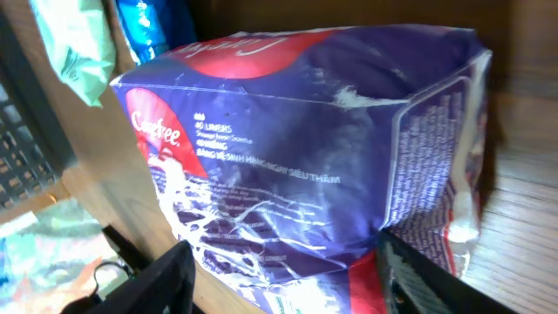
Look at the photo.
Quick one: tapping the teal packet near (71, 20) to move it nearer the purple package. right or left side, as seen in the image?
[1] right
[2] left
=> 2
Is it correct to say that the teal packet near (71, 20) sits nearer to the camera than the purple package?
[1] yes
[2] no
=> 2
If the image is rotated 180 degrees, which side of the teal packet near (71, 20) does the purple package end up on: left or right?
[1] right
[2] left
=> 2
